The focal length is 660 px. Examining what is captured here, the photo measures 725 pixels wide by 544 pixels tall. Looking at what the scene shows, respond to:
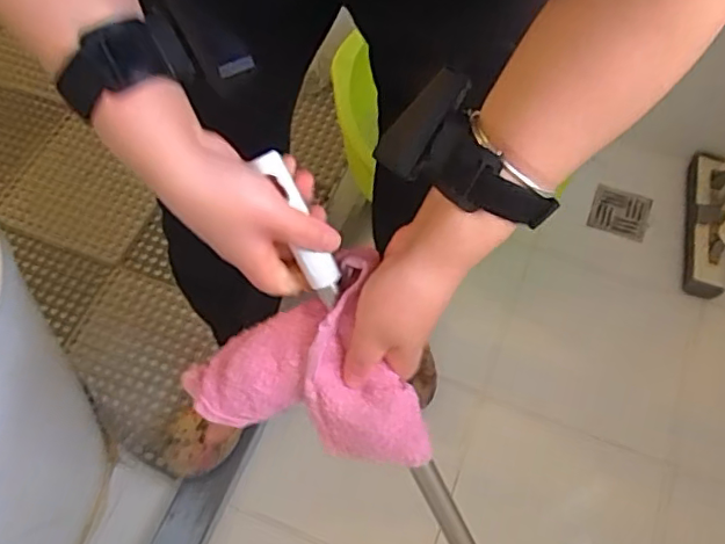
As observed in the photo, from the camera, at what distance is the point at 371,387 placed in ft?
1.469

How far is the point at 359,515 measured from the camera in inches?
40.22

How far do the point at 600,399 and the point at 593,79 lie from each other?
94.0 cm

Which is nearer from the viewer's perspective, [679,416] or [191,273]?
[191,273]

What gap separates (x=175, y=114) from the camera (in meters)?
0.371

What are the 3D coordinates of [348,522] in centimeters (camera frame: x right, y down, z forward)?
(-2.2, 39.0, 101.9)

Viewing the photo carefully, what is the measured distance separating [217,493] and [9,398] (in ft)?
1.184

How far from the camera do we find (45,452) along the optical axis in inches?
33.30

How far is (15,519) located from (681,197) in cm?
124.0

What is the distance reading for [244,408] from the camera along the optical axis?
0.458 m

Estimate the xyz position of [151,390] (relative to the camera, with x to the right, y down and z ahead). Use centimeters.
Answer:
(-35.6, 20.0, 110.7)

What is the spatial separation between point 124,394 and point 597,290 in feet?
2.874

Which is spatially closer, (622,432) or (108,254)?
(622,432)

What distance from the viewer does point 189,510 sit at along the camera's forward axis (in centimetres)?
95.8

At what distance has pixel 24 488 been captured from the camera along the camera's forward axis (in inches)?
31.64

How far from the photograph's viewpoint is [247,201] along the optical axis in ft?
1.304

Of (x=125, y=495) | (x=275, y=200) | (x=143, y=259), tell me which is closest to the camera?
(x=275, y=200)

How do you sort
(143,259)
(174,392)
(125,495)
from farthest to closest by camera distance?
(143,259) > (174,392) > (125,495)

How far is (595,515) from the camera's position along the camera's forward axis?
1.044 m

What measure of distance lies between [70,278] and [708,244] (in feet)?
3.811

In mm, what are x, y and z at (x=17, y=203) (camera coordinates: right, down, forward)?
(-672, -133, 1285)

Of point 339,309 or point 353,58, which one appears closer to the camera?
point 339,309
